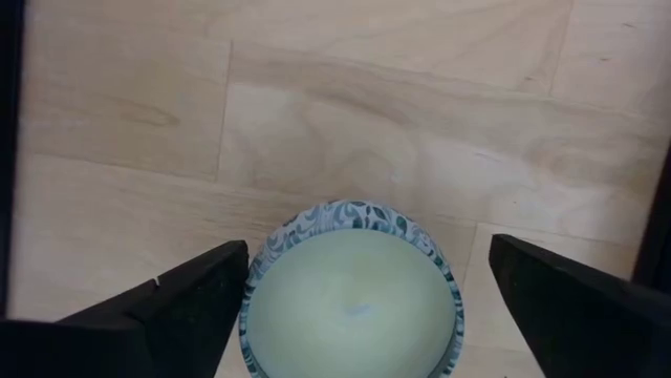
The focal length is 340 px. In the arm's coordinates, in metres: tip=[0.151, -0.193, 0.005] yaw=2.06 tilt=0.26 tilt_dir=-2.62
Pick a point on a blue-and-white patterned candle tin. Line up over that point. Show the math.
Blue-and-white patterned candle tin: pixel (350, 300)
Where the gripper would land: (370, 248)
Error right in the picture: about -0.007 m
Error up in the picture: about -0.012 m
Picture right, in the arm's axes = (cos(yaw), sin(yaw)) = (cos(2.06), sin(2.06)) = (-0.470, 0.883)
Picture up, in the arm's axes = (-sin(yaw), cos(yaw)) = (-0.883, -0.470)
Move = error right * picture right + error up * picture up = -0.007 * (-0.470, 0.883) + (-0.012) * (-0.883, -0.470) = (0.014, -0.001) m
New position = tip + move = (0.151, -0.193) + (0.014, -0.001) = (0.165, -0.194) m
Length of the move = sqrt(0.014^2 + (-0.001)^2) = 0.014 m
Lined up to begin with (within 0.02 m)? 0.014 < 0.02, so yes
